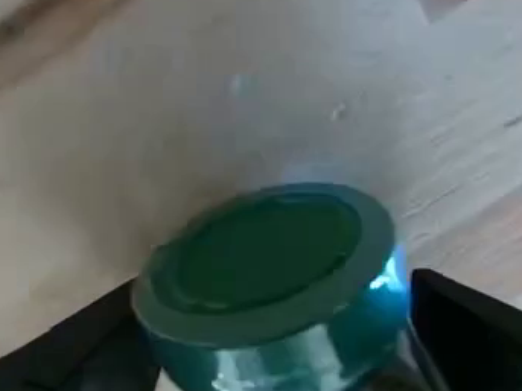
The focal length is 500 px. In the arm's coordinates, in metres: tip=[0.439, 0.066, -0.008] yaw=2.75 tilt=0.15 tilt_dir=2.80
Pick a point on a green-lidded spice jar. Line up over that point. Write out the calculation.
Green-lidded spice jar: pixel (271, 292)
Going straight down, the gripper lands at: (292, 289)
Offset right in the picture ~ -0.010 m
Offset up in the picture ~ 0.015 m
Picture right, in the arm's axes = (cos(yaw), sin(yaw)) = (cos(2.75), sin(2.75)) = (-0.924, 0.382)
Picture up, in the arm's axes = (-sin(yaw), cos(yaw)) = (-0.382, -0.924)
Move = offset right * picture right + offset up * picture up = -0.010 * (-0.924, 0.382) + 0.015 * (-0.382, -0.924) = (0.004, -0.018) m
Target = tip + move = (0.439, 0.066) + (0.004, -0.018) = (0.443, 0.048) m
Length of the move = sqrt(0.004**2 + (-0.018)**2) = 0.018 m
Already lined up (within 0.02 m)? 0.018 < 0.02, so yes
